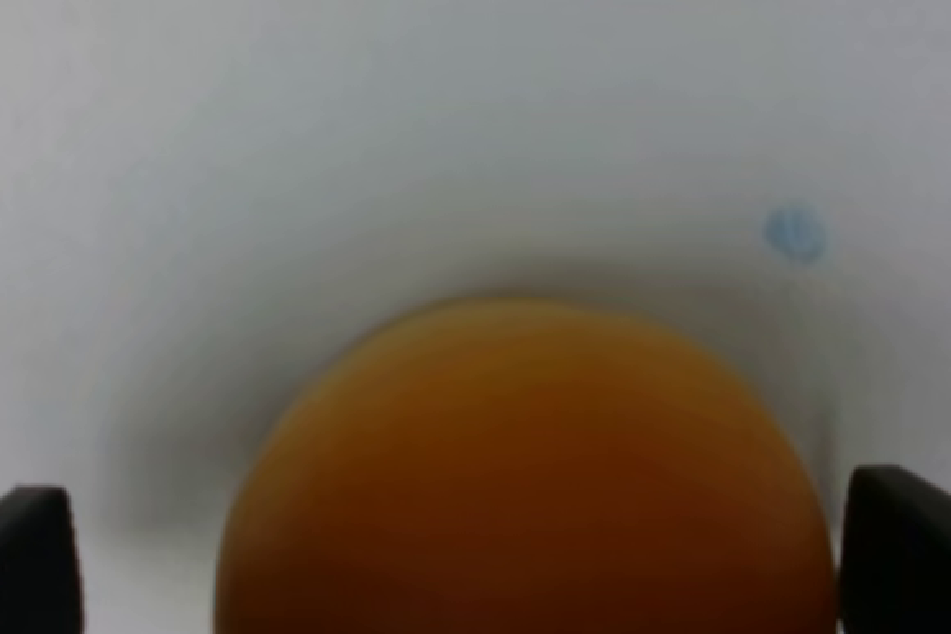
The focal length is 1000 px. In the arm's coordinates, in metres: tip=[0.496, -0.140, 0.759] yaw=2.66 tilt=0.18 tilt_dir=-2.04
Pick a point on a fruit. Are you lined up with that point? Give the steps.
Fruit: pixel (527, 484)
Spot straight below the gripper: (450, 520)
Offset right in the picture ≈ 0.007 m
Offset up in the picture ≈ 0.010 m
Picture right, in the arm's axes = (cos(yaw), sin(yaw)) = (cos(2.66), sin(2.66)) = (-0.886, 0.463)
Picture up, in the arm's axes = (-sin(yaw), cos(yaw)) = (-0.463, -0.886)
Move = offset right × picture right + offset up × picture up = 0.007 × (-0.886, 0.463) + 0.010 × (-0.463, -0.886) = (-0.011, -0.006) m
Goal = tip + move = (0.496, -0.140) + (-0.011, -0.006) = (0.485, -0.146) m
Length of the move = √((-0.011)² + (-0.006)²) = 0.013 m
Lined up (within 0.02 m)? 0.013 < 0.02, so yes
